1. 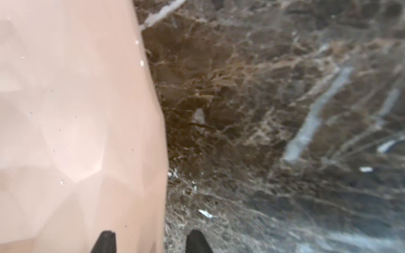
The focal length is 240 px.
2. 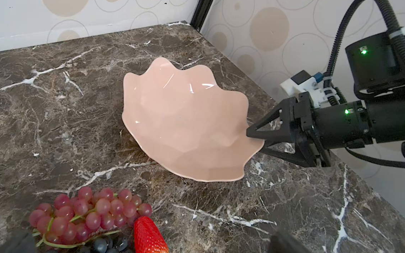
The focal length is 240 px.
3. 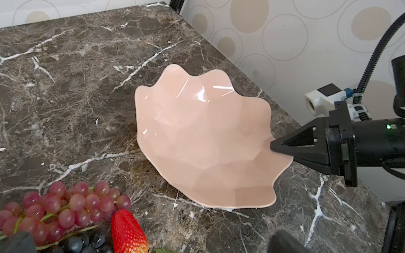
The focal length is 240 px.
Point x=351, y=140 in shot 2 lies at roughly 36.9 cm from the camera.
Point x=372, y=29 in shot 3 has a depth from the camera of 54.1 cm.
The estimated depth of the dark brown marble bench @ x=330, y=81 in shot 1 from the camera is 10.8 cm.
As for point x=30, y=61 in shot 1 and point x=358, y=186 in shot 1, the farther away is point x=30, y=61 in shot 1.
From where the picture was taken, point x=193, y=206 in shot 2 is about 38.5 cm away.
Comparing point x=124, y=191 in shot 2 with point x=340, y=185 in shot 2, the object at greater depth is point x=340, y=185 in shot 2.
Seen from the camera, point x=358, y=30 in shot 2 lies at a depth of 57.3 cm.
